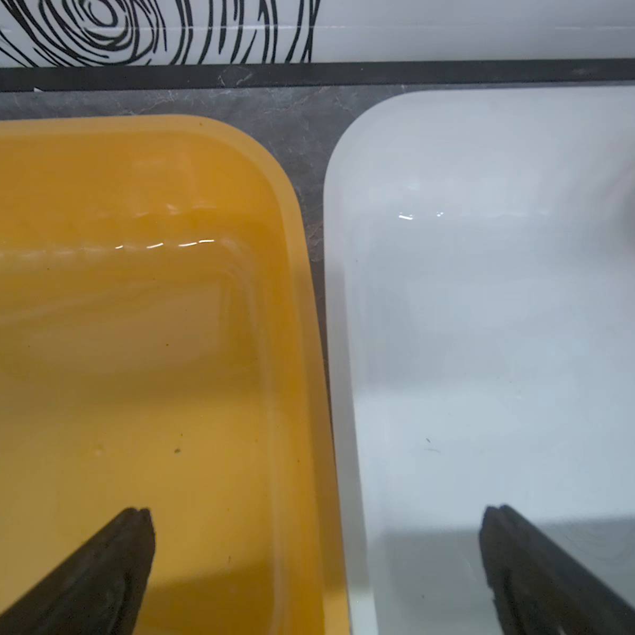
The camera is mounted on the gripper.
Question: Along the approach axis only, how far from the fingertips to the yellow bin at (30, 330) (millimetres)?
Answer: 106 millimetres

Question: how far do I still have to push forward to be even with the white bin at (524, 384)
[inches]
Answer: 3.9 inches

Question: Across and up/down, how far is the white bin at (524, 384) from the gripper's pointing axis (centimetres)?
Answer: 11.8 centimetres to the right and 3.2 centimetres down

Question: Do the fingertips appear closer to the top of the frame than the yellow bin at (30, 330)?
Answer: no

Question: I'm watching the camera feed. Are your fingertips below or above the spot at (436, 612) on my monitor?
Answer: above

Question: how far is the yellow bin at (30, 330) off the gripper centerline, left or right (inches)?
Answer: 6.0 inches to the left

